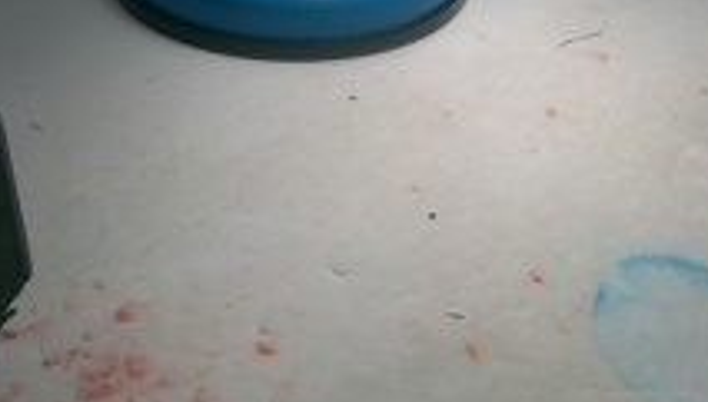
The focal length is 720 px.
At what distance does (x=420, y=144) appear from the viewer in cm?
21.6

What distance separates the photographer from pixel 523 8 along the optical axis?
0.281 metres

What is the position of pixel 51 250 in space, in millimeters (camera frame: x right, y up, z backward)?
(-74, -12, -175)

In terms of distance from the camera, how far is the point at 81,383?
15.2cm

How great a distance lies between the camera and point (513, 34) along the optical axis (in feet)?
0.871

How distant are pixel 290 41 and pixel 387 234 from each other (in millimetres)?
90

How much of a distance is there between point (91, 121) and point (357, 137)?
79 mm

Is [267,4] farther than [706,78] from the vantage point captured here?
No

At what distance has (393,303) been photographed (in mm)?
173

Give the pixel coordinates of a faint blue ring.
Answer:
(693, 337)

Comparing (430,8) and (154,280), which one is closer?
(154,280)

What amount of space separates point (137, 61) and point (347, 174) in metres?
0.085

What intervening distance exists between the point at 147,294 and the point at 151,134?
0.194ft

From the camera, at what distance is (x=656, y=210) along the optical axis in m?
0.202

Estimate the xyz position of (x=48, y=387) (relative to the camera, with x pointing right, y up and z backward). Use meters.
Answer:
(-0.064, -0.039, -0.150)

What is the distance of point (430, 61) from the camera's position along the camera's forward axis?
24.8 centimetres

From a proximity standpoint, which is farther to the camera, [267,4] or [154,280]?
[267,4]

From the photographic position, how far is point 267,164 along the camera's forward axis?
0.204 meters
